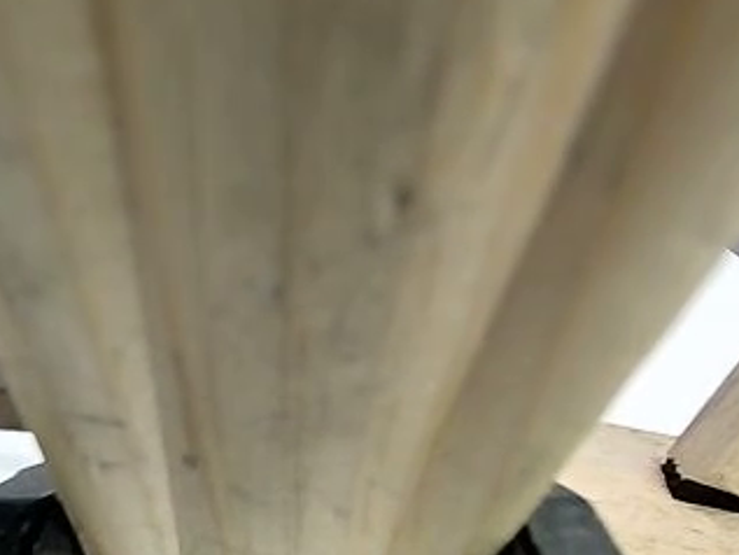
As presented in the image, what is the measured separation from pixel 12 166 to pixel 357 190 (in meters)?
0.020

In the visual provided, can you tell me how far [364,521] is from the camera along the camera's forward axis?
0.201 feet

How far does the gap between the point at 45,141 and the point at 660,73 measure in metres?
0.034

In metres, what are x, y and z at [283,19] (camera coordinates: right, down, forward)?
(-0.005, -0.013, 0.039)

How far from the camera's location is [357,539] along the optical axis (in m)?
0.063

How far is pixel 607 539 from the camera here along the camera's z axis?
0.066 m

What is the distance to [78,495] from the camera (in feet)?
0.192

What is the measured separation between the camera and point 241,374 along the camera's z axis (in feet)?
0.170

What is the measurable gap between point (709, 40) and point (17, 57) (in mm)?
36

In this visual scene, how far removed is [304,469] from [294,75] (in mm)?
31

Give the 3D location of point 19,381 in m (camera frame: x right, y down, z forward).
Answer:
(-0.026, 0.008, 0.051)

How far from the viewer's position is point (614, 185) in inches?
1.84

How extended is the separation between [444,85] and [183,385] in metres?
0.028

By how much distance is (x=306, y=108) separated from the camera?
42 mm

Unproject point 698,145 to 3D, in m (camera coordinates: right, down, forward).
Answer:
(0.018, -0.007, 0.045)

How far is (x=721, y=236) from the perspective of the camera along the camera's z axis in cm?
4.9

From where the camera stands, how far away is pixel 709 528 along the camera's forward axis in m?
0.211
